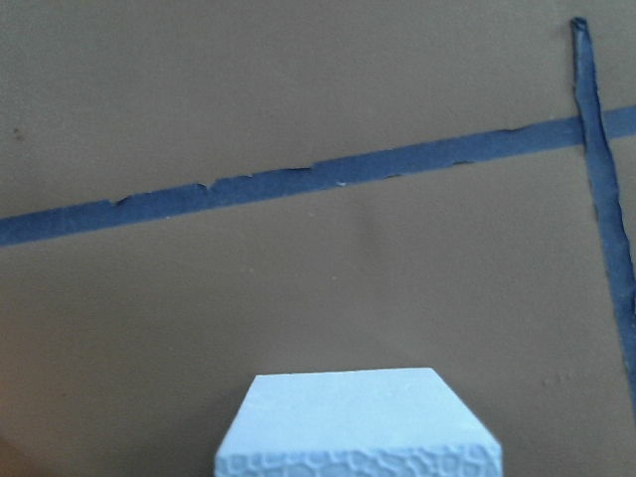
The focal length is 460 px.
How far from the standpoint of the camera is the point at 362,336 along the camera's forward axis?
158 millimetres

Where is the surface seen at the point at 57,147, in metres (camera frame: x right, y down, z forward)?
(-0.090, -0.032, 0.159)

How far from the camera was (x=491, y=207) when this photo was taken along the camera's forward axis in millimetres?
159

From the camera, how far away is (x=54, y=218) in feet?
0.522

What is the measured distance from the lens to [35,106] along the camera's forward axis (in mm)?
160

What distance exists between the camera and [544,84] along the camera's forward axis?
16.0cm

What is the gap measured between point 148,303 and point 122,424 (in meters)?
0.042

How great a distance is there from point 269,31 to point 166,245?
0.083m

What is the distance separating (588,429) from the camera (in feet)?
0.513

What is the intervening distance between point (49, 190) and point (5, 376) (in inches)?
2.57

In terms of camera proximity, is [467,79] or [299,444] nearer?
[299,444]

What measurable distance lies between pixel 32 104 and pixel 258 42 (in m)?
0.082

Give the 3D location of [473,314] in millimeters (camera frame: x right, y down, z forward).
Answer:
(53, 25, 158)

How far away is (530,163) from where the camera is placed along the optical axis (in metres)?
0.159

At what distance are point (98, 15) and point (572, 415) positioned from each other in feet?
0.702

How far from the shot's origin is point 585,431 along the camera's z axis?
0.156 m

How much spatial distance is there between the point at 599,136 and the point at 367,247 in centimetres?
8.9

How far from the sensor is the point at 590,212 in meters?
0.159

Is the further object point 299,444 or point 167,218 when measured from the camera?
point 167,218

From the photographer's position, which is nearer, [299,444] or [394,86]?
[299,444]

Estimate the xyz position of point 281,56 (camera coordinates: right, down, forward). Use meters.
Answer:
(-0.013, -0.064, 0.160)
